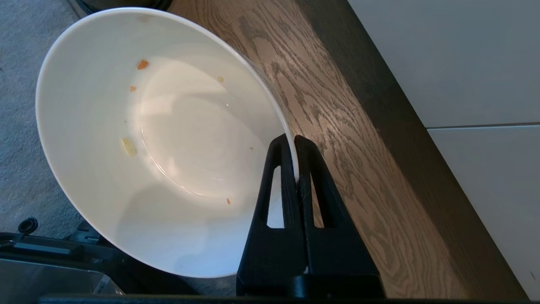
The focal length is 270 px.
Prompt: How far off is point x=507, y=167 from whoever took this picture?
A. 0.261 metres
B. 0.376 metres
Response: B

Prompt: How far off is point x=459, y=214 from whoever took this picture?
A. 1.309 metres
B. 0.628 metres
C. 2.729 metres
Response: B

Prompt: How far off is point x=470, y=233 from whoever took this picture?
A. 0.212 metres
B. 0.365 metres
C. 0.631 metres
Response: C

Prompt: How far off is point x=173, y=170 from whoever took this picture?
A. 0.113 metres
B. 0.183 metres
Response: B

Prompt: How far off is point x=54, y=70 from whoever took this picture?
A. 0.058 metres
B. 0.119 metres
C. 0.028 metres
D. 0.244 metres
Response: B

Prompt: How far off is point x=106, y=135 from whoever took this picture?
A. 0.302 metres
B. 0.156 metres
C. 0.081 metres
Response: B

